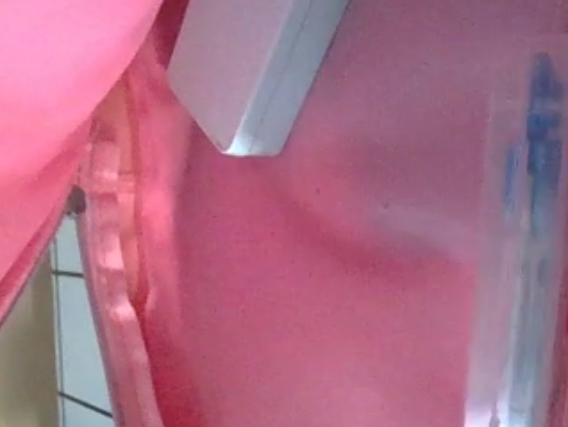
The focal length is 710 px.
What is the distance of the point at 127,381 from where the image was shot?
27.3 cm

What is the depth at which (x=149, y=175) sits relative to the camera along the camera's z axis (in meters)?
0.285

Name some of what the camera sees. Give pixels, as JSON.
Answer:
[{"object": "clear pen case", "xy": [526, 313]}]

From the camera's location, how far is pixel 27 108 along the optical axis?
20.5 centimetres

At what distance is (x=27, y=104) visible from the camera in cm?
20.5

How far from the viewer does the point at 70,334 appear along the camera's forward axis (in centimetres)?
55.2

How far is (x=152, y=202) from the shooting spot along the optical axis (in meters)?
0.285

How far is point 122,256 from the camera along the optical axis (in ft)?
0.930

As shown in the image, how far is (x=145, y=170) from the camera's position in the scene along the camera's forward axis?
28.5 centimetres
